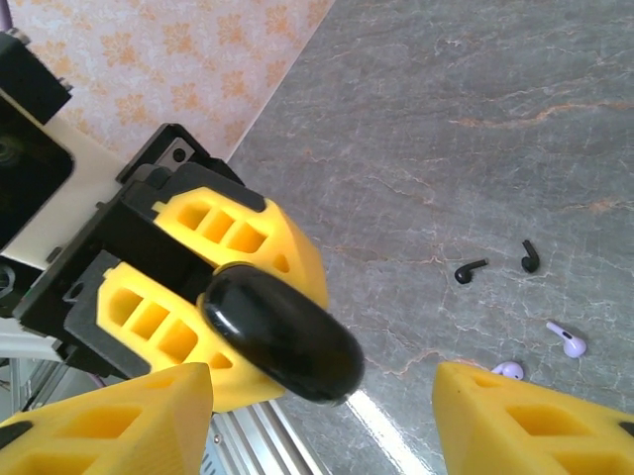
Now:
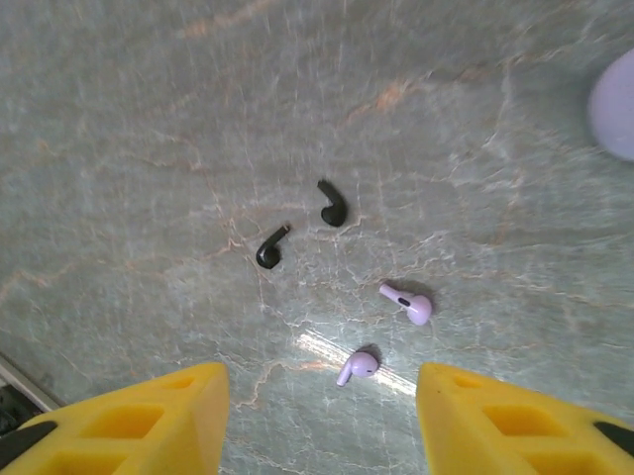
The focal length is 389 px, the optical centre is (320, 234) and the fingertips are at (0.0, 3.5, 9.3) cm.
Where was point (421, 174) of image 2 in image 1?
[607, 260]
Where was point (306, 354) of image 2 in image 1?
[463, 352]
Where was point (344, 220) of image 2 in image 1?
[534, 270]
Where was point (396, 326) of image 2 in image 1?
[549, 354]
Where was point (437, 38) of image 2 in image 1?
out of view
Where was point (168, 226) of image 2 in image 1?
[387, 232]
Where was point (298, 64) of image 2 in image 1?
[537, 166]
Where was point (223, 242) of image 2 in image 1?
[427, 256]
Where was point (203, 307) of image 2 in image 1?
[389, 294]
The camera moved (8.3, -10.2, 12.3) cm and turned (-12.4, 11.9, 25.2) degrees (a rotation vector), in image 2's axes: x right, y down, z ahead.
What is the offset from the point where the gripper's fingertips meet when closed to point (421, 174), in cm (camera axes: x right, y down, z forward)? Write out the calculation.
Match in image 1: (607, 260)
Lens distortion: small
With the camera's turn undone = (607, 260) rotated by (12.4, -11.9, -25.2) degrees = (476, 80)
Parallax in y = 80 - 174 = -94 px
Pixels from centre = 80 - 234 = -154 px
Depth = (focal length * move down - pixels from centre * move ahead) / parallax = (389 * (-10.2) - (-154) * 12.3) / (-94) = (-3967.8 - (-1894.2)) / (-94) = -2073.6 / (-94) = 22.1 cm
Right of the camera = (x - centre x) * depth / focal length = (421 - 320) * 22.1 / 389 = 5.7 cm
Down from the camera = (y - centre y) * depth / focal length = (174 - 234) * 22.1 / 389 = -3.4 cm
Offset = (right, down, depth) - fingertips = (5.7, -3.4, 22.1) - (0.0, 3.5, 9.3) = (5.7, -6.9, 12.8) cm
If I closed now, would that point be between the fingertips? no
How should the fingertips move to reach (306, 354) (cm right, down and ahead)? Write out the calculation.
Match in image 1: (463, 352)
Lens distortion: small
With the camera's turn undone = (463, 352) rotated by (12.4, -11.9, -25.2) degrees = (392, 214)
Parallax in y = 214 - 354 = -140 px
Pixels from centre = 214 - 234 = -20 px
Depth = (focal length * move down - pixels from centre * move ahead) / parallax = (389 * (-10.2) - (-20) * 12.3) / (-140) = (-3967.8 - (-246)) / (-140) = -3721.8 / (-140) = 26.6 cm
Right of the camera = (x - centre x) * depth / focal length = (306 - 320) * 26.6 / 389 = -1.0 cm
Down from the camera = (y - centre y) * depth / focal length = (354 - 234) * 26.6 / 389 = 8.2 cm
Offset = (right, down, depth) - fingertips = (-1.0, 8.2, 26.6) - (0.0, 3.5, 9.3) = (-1.0, 4.7, 17.3) cm
If I closed now, would that point be between the fingertips? no
